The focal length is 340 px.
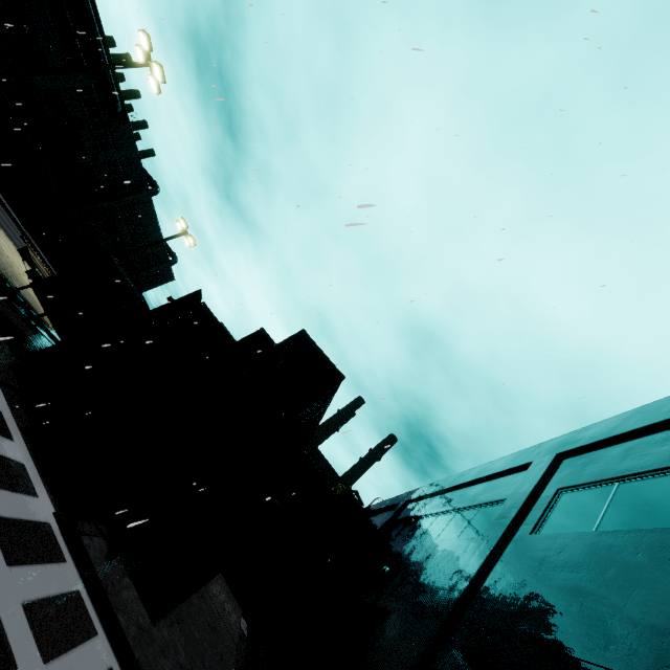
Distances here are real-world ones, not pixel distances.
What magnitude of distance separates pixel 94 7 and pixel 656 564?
164ft

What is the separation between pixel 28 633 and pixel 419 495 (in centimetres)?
1563

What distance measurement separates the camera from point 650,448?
6.77 metres

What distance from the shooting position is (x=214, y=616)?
13.9 metres

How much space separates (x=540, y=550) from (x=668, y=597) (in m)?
2.78

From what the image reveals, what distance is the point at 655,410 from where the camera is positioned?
732cm

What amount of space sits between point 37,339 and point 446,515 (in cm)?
1852

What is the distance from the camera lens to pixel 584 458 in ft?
27.5

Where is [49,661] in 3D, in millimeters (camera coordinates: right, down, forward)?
(-3839, 4388, 4508)

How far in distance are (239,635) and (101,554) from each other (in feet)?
49.0

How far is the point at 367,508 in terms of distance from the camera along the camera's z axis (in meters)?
26.0

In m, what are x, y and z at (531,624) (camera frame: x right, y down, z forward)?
(3.11, 4.59, 5.31)

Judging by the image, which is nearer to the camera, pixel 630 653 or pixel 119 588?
pixel 630 653

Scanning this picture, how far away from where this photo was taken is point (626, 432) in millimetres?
7520

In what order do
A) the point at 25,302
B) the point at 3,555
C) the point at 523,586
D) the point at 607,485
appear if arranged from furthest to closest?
the point at 25,302, the point at 607,485, the point at 523,586, the point at 3,555

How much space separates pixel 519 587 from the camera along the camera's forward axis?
20.4 feet

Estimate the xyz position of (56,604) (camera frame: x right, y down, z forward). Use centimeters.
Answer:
(-443, 428, 532)

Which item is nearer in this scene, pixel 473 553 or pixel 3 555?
pixel 3 555

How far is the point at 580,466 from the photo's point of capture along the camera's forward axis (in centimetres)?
820

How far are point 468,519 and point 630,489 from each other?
558cm

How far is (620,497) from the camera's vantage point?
6.44 meters

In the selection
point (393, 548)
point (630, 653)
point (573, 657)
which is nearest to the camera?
point (630, 653)

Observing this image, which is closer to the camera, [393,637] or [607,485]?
[607,485]
